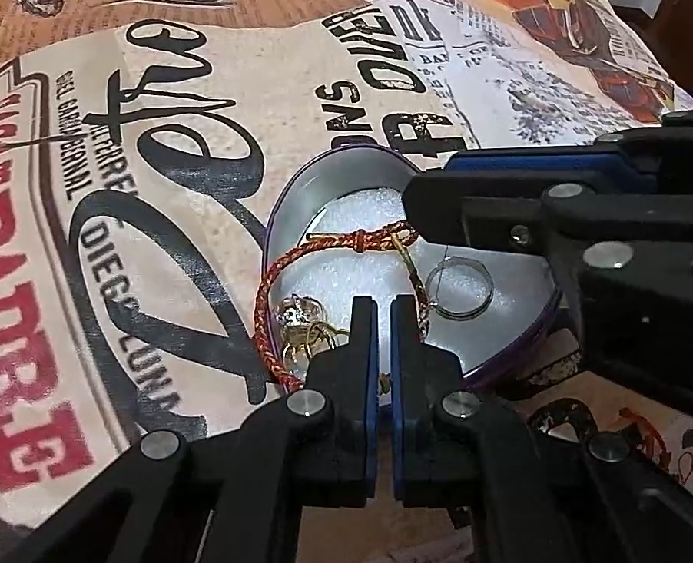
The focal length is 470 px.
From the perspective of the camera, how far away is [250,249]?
0.187 metres

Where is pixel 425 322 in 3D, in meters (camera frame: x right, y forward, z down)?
(0.024, 0.147, 0.013)

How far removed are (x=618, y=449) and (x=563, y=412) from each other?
0.241ft

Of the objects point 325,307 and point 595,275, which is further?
point 325,307

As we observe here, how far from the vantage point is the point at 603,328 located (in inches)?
2.21

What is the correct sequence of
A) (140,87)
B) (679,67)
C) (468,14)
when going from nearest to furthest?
(140,87) < (468,14) < (679,67)

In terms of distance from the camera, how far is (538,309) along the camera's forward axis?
0.130 metres

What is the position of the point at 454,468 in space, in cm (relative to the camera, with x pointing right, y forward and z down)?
(1.8, 7.6, 3.3)

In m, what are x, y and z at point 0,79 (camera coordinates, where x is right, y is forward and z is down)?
(-0.254, 0.248, -0.127)

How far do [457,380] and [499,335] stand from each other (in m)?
0.042

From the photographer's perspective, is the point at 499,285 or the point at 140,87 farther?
the point at 140,87

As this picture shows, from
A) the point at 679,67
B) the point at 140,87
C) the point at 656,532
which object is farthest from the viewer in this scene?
the point at 679,67

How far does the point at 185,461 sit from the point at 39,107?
0.840 ft

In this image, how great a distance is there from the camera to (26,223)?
166mm

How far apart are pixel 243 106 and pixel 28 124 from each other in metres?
0.134

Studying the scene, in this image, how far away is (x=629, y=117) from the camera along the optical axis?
26.7 centimetres

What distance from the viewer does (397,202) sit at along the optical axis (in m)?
0.167

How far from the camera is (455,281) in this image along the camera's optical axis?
151mm

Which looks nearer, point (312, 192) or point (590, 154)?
point (590, 154)

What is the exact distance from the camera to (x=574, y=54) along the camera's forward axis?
0.383 m

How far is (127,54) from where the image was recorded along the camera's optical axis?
0.254 m

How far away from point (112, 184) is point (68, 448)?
4.25 inches

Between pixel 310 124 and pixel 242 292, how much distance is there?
0.278 feet
